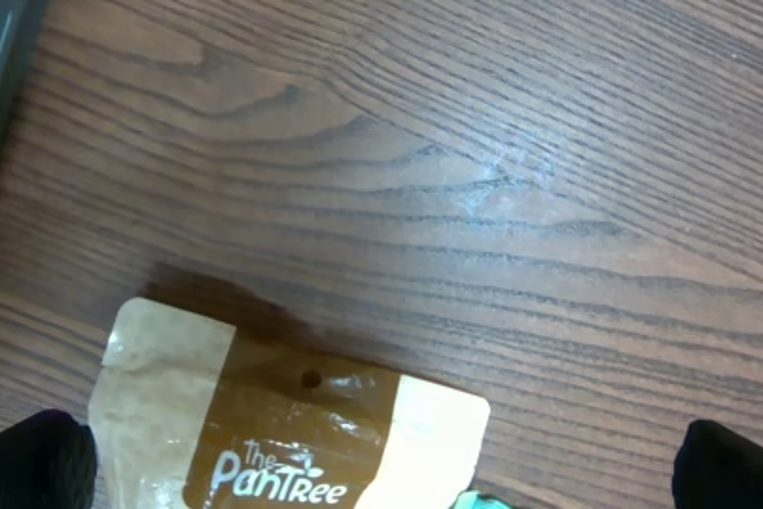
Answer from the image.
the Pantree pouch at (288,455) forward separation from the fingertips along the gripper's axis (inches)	3.8
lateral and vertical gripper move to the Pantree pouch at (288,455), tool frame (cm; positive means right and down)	[-3.2, 10.3]
